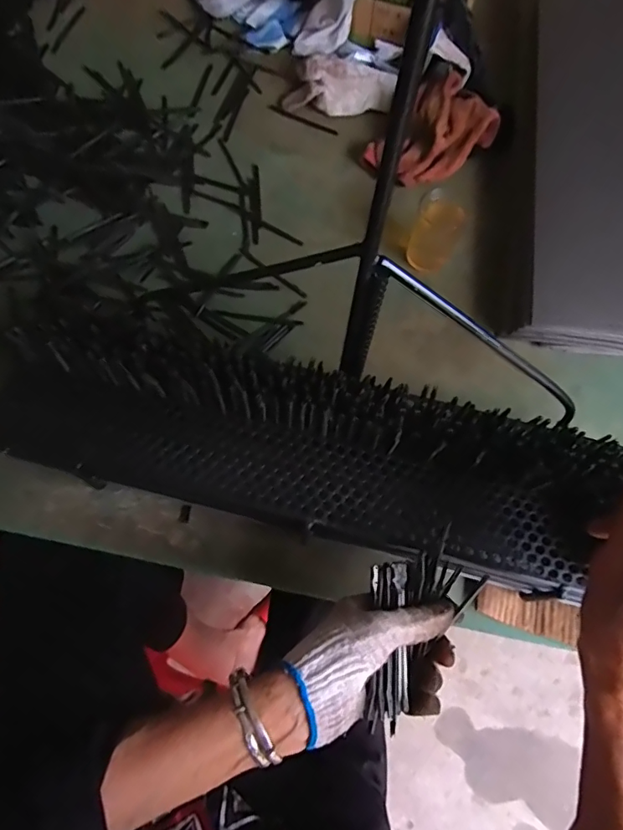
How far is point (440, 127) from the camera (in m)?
0.616
